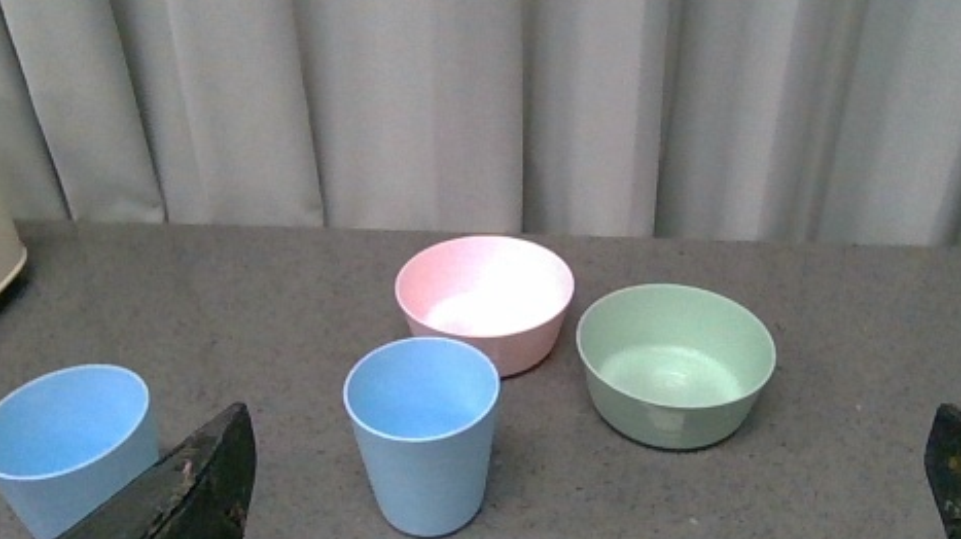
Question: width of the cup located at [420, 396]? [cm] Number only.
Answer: 6.5

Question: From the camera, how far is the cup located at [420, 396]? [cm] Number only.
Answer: 45.0

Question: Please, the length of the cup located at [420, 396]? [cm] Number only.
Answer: 10.1

